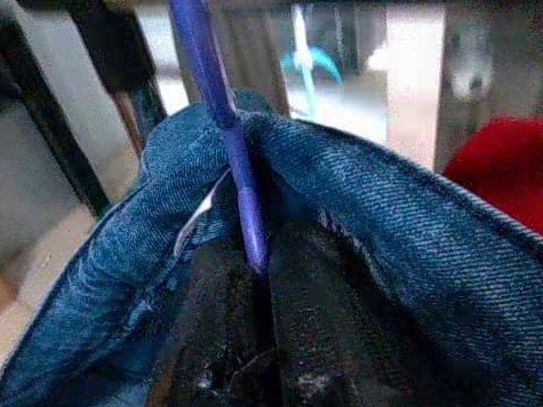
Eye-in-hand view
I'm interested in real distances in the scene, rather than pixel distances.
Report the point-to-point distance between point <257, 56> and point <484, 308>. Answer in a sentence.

They're about 86.9 centimetres apart.

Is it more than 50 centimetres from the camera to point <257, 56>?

Yes.

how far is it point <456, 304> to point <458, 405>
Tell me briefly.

1.6 centimetres

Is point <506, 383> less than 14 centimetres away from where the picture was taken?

Yes.

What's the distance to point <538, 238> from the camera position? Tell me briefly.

Approximately 7.1 centimetres.

